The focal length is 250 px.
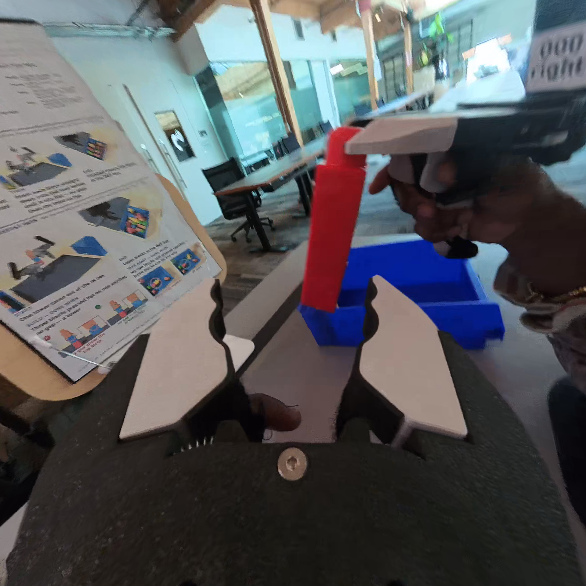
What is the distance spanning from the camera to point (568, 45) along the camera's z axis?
14.7 centimetres

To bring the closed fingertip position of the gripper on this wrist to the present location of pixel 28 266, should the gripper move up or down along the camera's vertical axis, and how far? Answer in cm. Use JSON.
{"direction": "up", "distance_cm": 2.4}

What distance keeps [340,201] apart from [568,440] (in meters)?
0.343

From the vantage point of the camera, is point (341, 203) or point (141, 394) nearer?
point (141, 394)

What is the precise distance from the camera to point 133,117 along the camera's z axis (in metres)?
3.959

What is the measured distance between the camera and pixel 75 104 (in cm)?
37.0

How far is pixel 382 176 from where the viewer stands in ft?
0.654

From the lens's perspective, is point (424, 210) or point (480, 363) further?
point (480, 363)

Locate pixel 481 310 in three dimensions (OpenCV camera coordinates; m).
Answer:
(0.247, 0.023, 0.322)

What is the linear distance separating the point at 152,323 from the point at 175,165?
5.210 meters

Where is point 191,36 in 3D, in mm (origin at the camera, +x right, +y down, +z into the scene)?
(-1732, -4366, 4184)

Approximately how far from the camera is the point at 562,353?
0.241 m

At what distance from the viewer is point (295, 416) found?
24.5 centimetres

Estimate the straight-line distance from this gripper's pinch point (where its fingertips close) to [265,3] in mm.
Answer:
5289

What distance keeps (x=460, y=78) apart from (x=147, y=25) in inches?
212.07

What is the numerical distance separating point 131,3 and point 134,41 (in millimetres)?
451

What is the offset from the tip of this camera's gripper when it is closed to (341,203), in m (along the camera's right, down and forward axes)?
(0.032, -0.050, 0.018)

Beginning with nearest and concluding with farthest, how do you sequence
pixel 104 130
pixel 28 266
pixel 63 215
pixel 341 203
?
pixel 341 203 → pixel 28 266 → pixel 63 215 → pixel 104 130

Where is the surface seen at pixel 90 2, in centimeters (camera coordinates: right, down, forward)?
(-273.3, -392.5, 332.3)

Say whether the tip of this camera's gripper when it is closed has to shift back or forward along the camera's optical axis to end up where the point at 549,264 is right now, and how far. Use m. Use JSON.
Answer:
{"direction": "forward", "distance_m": 0.047}

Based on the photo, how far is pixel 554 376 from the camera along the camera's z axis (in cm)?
31.4

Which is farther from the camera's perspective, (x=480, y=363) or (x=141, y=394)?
(x=480, y=363)

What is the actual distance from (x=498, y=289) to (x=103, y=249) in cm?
50.0

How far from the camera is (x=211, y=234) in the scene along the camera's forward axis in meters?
4.344

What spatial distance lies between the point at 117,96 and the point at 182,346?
5443 millimetres

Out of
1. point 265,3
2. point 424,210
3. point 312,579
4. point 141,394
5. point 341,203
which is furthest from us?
point 265,3

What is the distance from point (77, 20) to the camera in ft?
10.579
